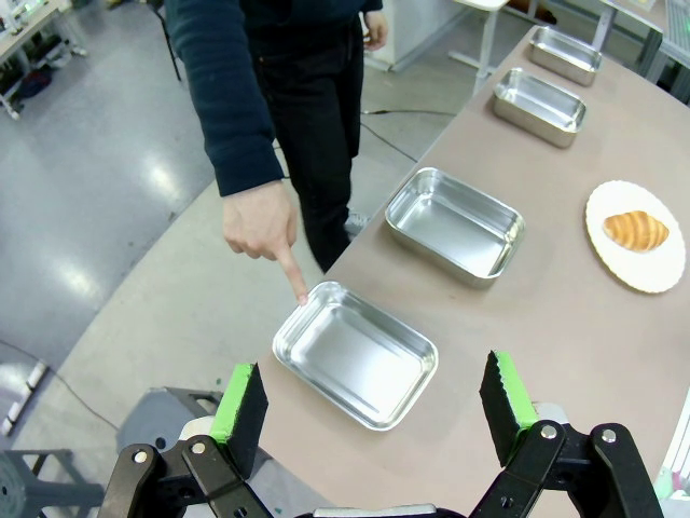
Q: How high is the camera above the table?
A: The camera is at 51.1 cm.
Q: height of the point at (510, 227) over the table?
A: Its height is 2.4 cm.
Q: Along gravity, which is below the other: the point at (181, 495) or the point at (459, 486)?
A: It's the point at (459, 486).
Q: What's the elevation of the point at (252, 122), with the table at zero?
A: Its height is 22.7 cm.
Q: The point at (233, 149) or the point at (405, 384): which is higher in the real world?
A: It's the point at (233, 149).
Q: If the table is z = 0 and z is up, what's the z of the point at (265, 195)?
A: It's 17.4 cm up.
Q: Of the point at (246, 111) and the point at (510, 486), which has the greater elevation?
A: The point at (510, 486) is higher.
